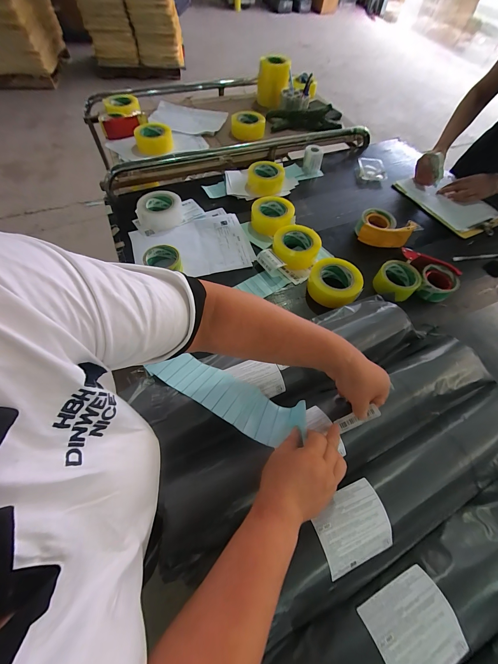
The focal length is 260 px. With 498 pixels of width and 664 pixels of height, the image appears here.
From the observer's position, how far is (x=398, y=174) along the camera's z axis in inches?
39.95

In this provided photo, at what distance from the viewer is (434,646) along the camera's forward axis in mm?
312

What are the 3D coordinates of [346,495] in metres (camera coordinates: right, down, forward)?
(0.147, 0.246, 0.389)

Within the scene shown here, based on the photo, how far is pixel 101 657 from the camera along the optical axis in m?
0.179

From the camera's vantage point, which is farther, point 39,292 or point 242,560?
point 242,560

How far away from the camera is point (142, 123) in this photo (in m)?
0.918

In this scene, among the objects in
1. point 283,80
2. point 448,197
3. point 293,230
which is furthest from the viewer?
point 283,80

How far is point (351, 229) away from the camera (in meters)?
0.835

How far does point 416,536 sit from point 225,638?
0.305 m

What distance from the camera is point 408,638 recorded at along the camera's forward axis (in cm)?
30.7

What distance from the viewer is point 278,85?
129.7 cm

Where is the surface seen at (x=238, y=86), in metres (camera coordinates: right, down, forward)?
(-0.048, -1.143, 1.200)

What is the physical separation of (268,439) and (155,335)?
26.4 cm

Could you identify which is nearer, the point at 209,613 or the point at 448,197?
the point at 209,613

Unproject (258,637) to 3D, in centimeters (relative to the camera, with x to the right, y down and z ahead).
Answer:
(0.9, 29.3, 24.7)

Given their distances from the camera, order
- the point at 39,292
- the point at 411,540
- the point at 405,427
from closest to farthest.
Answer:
the point at 39,292
the point at 411,540
the point at 405,427

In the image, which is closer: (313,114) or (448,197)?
(448,197)

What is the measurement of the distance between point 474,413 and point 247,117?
4.061 feet

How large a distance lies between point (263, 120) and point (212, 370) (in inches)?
42.32

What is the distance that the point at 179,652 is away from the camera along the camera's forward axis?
0.767ft

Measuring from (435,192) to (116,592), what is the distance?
1.303 metres

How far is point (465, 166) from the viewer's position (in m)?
1.118

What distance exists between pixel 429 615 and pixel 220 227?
88.7cm
